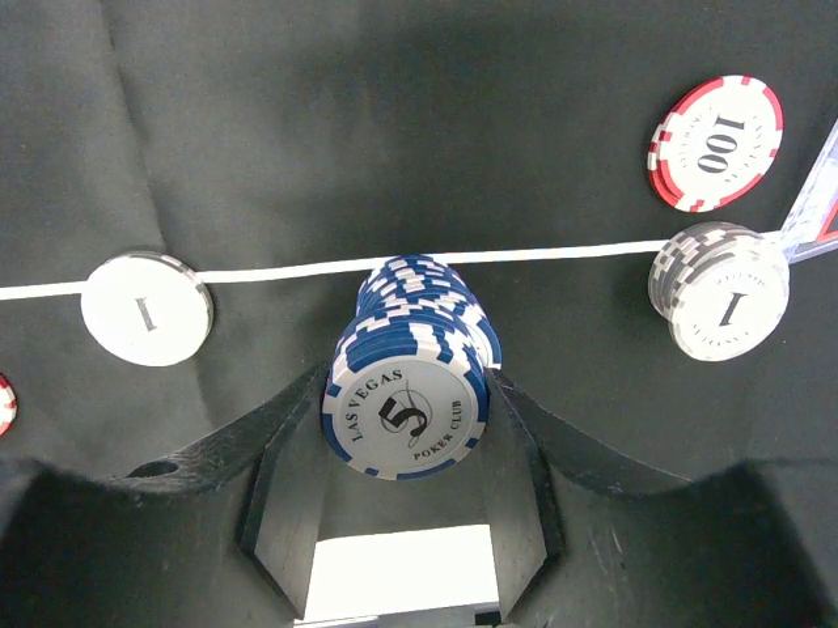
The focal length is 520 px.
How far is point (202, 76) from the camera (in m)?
0.144
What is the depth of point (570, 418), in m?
0.212
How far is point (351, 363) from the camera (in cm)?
12.1
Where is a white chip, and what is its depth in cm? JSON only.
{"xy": [147, 308], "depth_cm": 16.7}
